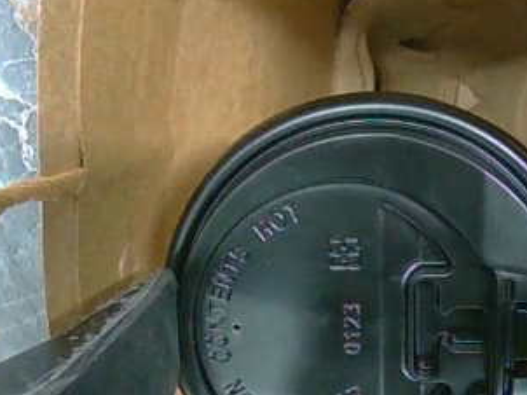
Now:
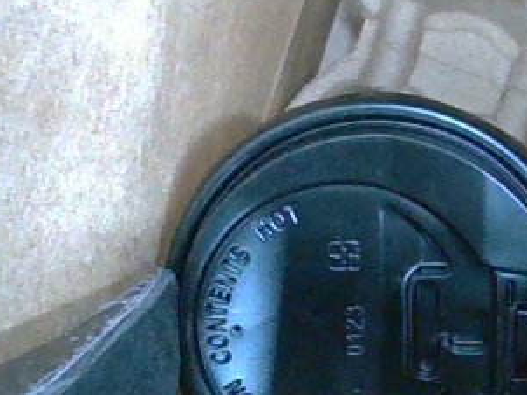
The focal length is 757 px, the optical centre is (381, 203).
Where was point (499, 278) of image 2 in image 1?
moved
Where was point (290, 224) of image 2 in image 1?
moved
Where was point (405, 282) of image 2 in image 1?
moved
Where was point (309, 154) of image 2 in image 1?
moved
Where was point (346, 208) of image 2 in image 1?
moved
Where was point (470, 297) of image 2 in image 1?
moved
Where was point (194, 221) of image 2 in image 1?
moved
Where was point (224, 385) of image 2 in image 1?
moved
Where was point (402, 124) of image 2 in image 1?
moved
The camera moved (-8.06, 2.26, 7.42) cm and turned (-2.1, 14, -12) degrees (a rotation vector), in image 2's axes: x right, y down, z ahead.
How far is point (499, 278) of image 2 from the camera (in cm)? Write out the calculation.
In image 1: it moved, so can't triangulate
Depth by eye ~ 14.2 cm
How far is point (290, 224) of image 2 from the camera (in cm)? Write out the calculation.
In image 1: it moved, so can't triangulate
Depth by eye ~ 13.9 cm
